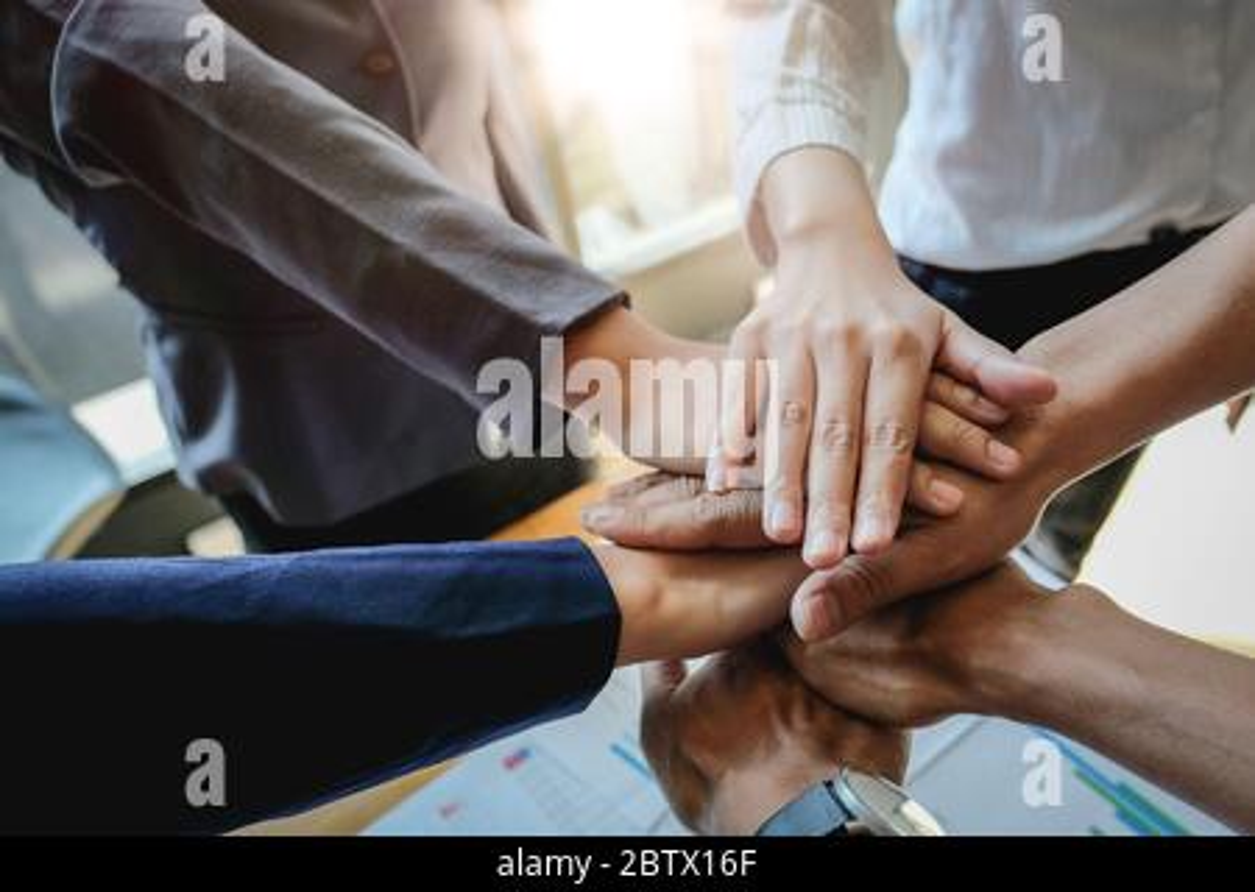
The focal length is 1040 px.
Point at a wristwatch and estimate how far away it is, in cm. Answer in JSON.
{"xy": [852, 809], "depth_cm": 45.9}
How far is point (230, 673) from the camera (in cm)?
46.0
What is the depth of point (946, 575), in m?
0.543
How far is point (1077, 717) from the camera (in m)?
0.496
